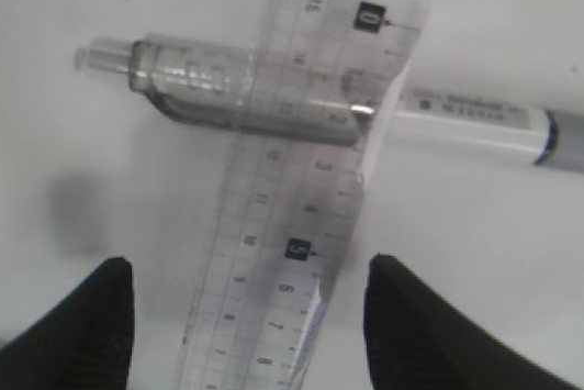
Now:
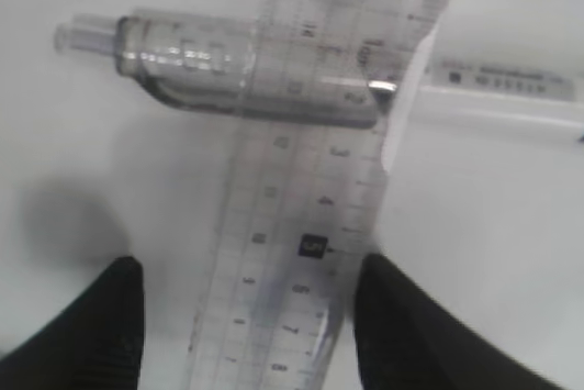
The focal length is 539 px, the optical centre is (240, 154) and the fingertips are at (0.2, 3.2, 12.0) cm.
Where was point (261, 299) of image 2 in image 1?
[250, 296]
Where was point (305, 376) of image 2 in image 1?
[289, 370]
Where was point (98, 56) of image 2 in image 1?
[113, 74]
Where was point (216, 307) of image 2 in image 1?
[209, 302]
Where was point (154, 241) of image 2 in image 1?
[154, 237]
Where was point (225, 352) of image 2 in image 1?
[216, 345]
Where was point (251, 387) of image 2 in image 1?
[239, 379]
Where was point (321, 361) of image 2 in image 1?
[303, 357]
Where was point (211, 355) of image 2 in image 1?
[202, 348]
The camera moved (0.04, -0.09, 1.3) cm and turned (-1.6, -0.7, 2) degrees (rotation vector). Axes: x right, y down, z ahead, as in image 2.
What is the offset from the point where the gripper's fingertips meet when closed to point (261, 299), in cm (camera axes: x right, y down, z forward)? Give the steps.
Same point in image 1: (250, 296)
Lens distortion: small
Without the rotation = (250, 296) rotated by (1.6, 0.7, -2) degrees = (261, 280)
Parallax in y = 280 - 299 = -19 px
Pixels from centre = 280 - 154 = 126 px
Depth = (focal length * move down - pixels from centre * move ahead) / parallax = (539 * (-0.09) - 126 * 1.3) / (-19) = (-48.51 - 163.8) / (-19) = -212.31 / (-19) = 11.2 cm
Right of the camera = (x - centre x) * depth / focal length = (261 - 240) * 11.2 / 539 = 0.4 cm
Down from the camera = (y - centre y) * depth / focal length = (299 - 154) * 11.2 / 539 = 3.0 cm
Offset = (right, down, depth) - fingertips = (0.4, 3.0, 11.2) - (0.2, 3.2, 12.0) = (0.2, -0.2, -0.8) cm
Between the fingers? yes
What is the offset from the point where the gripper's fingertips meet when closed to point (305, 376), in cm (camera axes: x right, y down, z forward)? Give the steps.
Same point in image 1: (289, 370)
Lens distortion: small
Without the rotation = (289, 370) rotated by (1.6, 0.7, -2) degrees = (302, 351)
Parallax in y = 351 - 376 = -25 px
Pixels from centre = 351 - 154 = 197 px
Depth = (focal length * move down - pixels from centre * move ahead) / parallax = (539 * (-0.09) - 197 * 1.3) / (-25) = (-48.51 - 256.1) / (-25) = -304.61 / (-25) = 12.2 cm
Right of the camera = (x - centre x) * depth / focal length = (305 - 240) * 12.2 / 539 = 1.5 cm
Down from the camera = (y - centre y) * depth / focal length = (376 - 154) * 12.2 / 539 = 5.0 cm
Offset = (right, down, depth) - fingertips = (1.5, 5.0, 12.2) - (0.2, 3.2, 12.0) = (1.3, 1.8, 0.2) cm
Between the fingers? maybe
